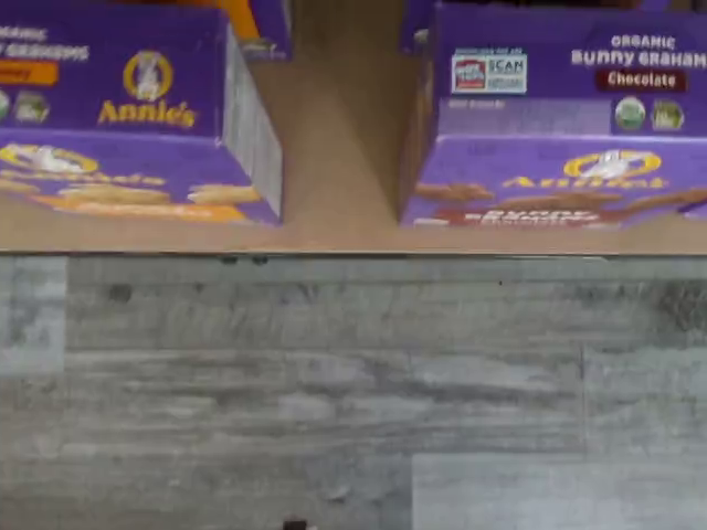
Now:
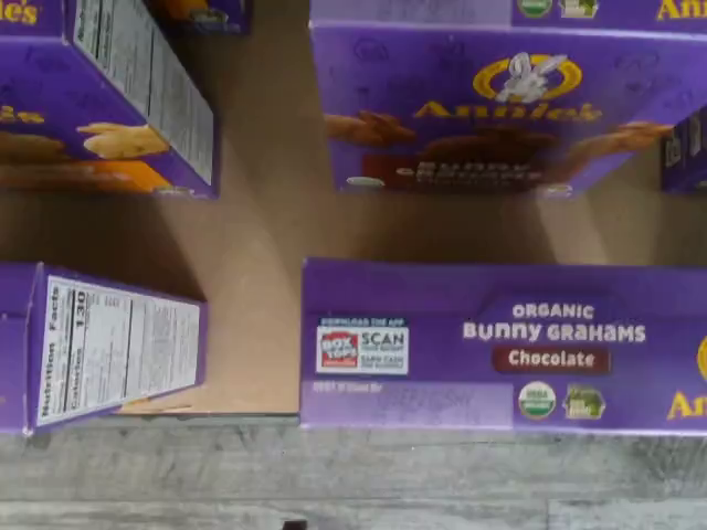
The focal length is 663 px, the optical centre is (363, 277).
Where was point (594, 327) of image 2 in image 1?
[675, 54]
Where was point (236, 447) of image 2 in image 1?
[301, 302]
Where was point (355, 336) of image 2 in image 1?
[483, 62]
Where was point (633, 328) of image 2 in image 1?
[705, 56]
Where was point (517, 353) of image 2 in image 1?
[614, 75]
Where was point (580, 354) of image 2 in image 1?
[664, 76]
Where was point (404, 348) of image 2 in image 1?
[523, 72]
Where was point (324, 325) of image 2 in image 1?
[457, 54]
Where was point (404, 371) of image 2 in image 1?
[523, 90]
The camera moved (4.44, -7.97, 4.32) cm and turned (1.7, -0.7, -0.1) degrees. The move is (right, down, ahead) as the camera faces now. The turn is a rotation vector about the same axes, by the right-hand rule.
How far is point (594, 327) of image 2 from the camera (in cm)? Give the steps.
Same point in image 1: (675, 54)
Lens distortion: small
Corrected for the turn = (675, 54) rotated by (-1.7, 0.7, 0.1) degrees = (682, 75)
Shift in y = 75 - 327 = -252 px
Pixels from centre = 75 - 277 = -202 px
Depth = (focal length * move down - pixels from centre * move ahead) / shift = (663 * (-7.97) - (-202) * 4.32) / (-252) = (-5284.11 - (-872.64)) / (-252) = -4411.47 / (-252) = 17.5 cm
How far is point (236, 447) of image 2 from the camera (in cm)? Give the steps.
Same point in image 1: (301, 302)
Lens distortion: small
Corrected for the turn = (301, 302) rotated by (-1.7, 0.7, 0.1) degrees = (309, 322)
Shift in y = 322 - 447 = -125 px
Pixels from centre = 322 - 277 = 45 px
Depth = (focal length * move down - pixels from centre * move ahead) / shift = (663 * (-7.97) - 45 * 4.32) / (-125) = (-5284.11 - 194.4) / (-125) = -5478.51 / (-125) = 43.8 cm
